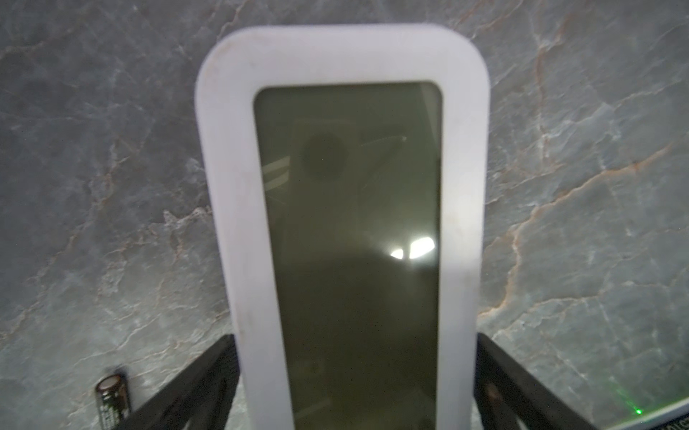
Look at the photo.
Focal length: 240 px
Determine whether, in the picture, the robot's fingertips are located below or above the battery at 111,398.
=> above
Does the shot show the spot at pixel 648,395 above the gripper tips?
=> no
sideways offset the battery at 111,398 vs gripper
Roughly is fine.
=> 11cm left
